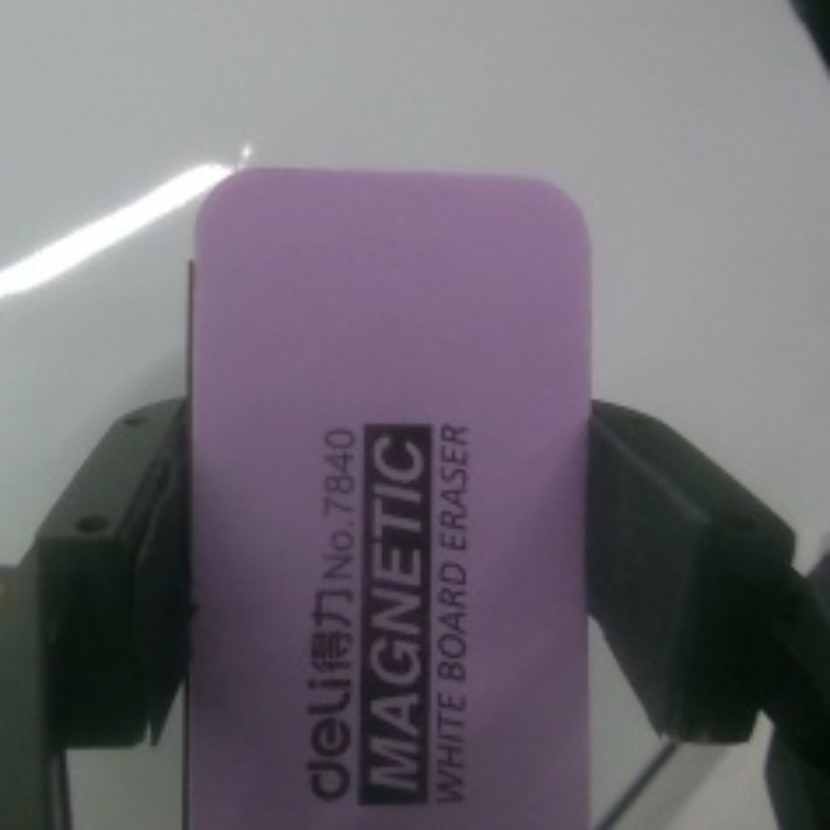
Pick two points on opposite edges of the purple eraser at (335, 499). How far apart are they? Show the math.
Physical size ~ 4.3 cm
Edges: (195, 498), (584, 501)
Apparent size = sqrt((584 - 195)**2 + (501 - 498)**2) = 389 px
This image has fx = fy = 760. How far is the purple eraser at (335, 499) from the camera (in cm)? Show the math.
Distance from the camera = focal length * physical size / apparent size = 760 * 4.3 / 389 = 8.4 cm
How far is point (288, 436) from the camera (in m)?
0.083
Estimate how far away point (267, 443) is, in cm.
8.3
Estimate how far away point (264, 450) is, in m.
0.083
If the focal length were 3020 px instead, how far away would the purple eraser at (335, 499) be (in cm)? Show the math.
Distance from the camera = focal length * physical size / apparent size = 3020 * 4.3 / 389 = 33.4 cm
